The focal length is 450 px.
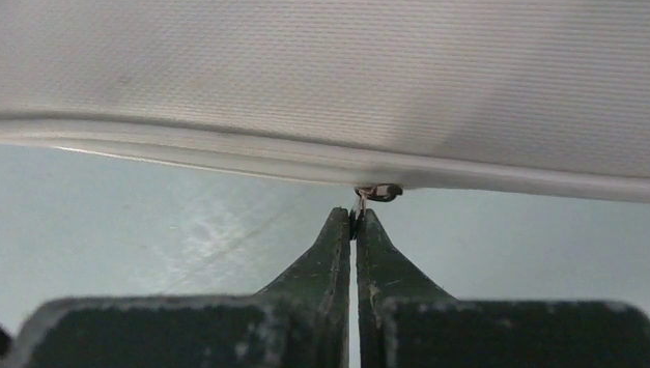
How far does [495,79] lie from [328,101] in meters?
0.07

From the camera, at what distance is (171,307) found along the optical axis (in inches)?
1.41

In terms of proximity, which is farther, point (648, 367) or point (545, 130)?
point (545, 130)

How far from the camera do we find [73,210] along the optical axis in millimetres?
274

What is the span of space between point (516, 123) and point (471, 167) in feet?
0.08

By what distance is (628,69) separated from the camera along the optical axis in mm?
156

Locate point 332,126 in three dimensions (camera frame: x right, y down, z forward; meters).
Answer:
(0.004, -0.026, 0.199)

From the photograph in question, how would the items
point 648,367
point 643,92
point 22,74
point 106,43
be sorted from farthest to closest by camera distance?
1. point 22,74
2. point 106,43
3. point 643,92
4. point 648,367

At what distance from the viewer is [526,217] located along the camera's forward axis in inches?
7.50

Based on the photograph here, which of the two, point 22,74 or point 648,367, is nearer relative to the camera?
point 648,367

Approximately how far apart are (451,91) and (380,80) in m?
0.03

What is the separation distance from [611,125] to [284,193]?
14.6 cm

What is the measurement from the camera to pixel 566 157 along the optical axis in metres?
0.18

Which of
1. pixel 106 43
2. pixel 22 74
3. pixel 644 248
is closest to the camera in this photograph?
pixel 644 248

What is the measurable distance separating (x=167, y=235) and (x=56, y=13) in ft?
0.41

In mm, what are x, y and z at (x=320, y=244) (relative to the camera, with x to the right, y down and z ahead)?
(-1, 14, 110)

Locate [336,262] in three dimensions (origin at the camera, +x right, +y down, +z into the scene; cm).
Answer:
(0.3, 1.7, 9.7)

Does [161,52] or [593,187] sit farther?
[161,52]

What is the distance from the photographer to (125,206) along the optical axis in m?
0.26

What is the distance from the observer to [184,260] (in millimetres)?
267

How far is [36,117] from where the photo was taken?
0.798ft

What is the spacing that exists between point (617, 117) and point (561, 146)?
2.3cm

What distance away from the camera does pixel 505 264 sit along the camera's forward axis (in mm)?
205
